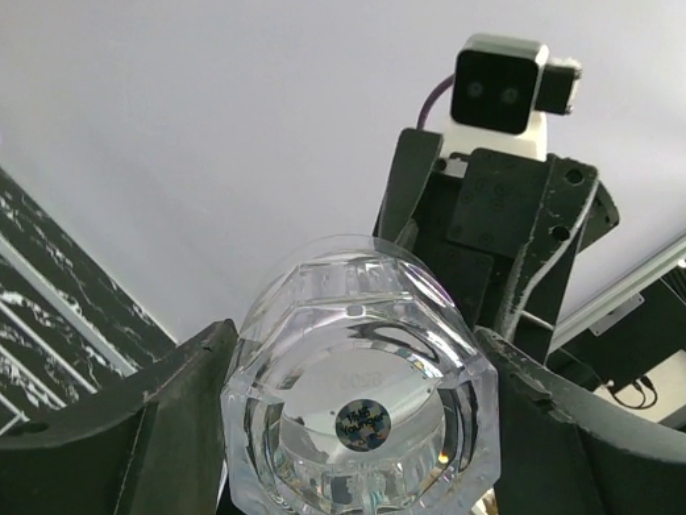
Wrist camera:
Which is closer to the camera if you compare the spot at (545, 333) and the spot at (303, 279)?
It's the spot at (303, 279).
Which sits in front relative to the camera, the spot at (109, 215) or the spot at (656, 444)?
The spot at (656, 444), it seems.
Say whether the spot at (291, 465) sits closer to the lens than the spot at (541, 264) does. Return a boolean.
true
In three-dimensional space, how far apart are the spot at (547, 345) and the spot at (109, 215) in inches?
Close to 28.8 inches.
